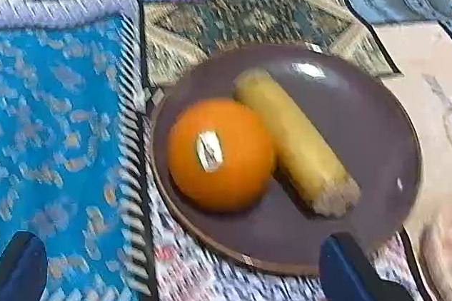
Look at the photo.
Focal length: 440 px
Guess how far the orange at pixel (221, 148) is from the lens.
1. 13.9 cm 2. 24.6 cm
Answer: 2
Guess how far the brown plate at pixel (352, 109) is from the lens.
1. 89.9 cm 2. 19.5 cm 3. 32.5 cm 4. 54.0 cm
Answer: 3
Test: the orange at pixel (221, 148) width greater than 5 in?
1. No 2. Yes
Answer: 1
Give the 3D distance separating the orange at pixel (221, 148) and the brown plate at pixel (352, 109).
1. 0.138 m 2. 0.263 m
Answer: 1
